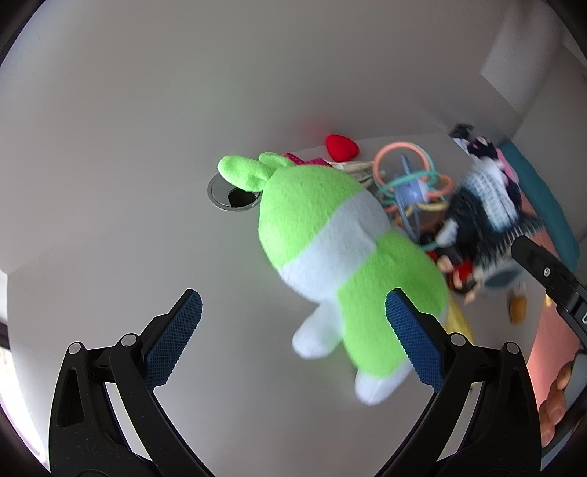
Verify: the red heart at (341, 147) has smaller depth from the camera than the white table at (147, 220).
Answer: No
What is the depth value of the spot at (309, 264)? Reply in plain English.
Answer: The distance between the lens and the spot at (309, 264) is 14.3 centimeters.
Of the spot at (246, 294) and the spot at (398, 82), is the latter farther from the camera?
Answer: Yes
